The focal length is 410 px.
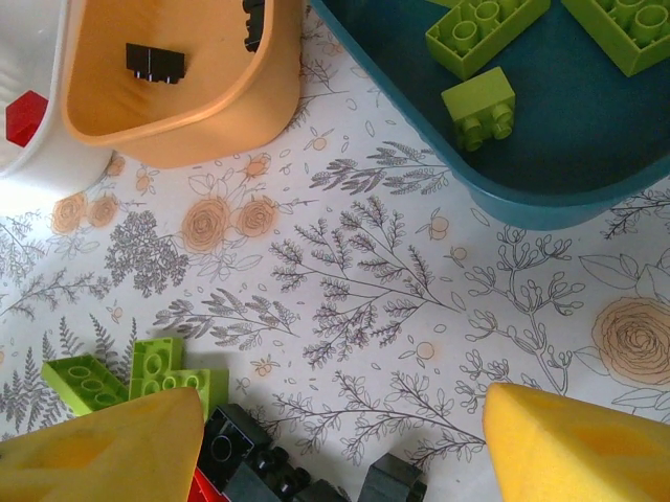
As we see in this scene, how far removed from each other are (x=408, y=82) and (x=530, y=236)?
12.3cm

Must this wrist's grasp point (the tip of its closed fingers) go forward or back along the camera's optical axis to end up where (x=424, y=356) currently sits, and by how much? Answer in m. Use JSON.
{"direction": "forward", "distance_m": 0.119}

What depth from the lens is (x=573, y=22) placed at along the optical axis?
230 mm

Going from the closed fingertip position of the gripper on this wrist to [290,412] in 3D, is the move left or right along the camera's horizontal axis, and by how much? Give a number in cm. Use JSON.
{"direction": "left", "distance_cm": 2.8}

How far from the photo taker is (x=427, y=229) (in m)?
0.230

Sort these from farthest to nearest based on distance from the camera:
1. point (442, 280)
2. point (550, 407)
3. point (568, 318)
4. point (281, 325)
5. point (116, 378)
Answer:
point (116, 378) → point (281, 325) → point (442, 280) → point (568, 318) → point (550, 407)

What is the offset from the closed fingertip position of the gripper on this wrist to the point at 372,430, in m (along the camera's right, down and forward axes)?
(0.016, 0.058, 0.118)

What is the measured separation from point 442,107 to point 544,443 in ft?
0.703

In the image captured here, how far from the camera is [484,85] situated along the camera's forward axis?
0.205 meters

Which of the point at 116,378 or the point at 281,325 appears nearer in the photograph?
the point at 281,325

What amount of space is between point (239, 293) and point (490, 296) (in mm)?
151

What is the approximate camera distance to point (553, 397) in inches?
3.17

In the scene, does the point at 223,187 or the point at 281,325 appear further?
the point at 223,187

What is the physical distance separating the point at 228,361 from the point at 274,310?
0.043 meters

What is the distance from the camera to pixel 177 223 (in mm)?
297

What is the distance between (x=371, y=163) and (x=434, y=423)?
0.498 ft

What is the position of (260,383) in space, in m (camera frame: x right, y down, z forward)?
(-0.046, 0.078, 0.240)

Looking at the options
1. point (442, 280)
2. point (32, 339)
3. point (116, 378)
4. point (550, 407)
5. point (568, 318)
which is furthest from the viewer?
point (32, 339)

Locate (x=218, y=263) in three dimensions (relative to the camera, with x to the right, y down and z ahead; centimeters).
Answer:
(-8.1, 0.8, 27.5)

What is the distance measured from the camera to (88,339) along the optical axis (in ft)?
0.974

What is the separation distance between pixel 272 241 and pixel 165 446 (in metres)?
0.193

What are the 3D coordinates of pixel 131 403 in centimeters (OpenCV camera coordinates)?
(-4.1, 3.0, 8.0)

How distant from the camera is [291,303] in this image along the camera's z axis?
24.7 cm

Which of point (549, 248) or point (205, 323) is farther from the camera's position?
point (205, 323)

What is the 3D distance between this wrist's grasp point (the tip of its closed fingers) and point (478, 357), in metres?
0.131

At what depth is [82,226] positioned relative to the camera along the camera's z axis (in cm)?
33.3

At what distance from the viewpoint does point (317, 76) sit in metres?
0.289
